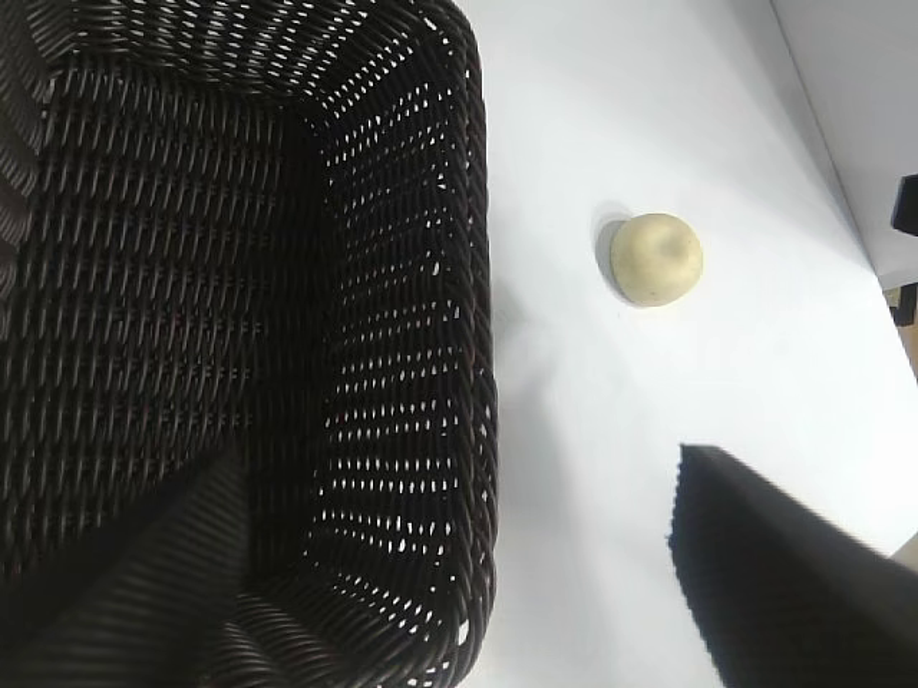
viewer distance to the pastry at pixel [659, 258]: 61.2 cm
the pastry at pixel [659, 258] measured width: 7.8 cm
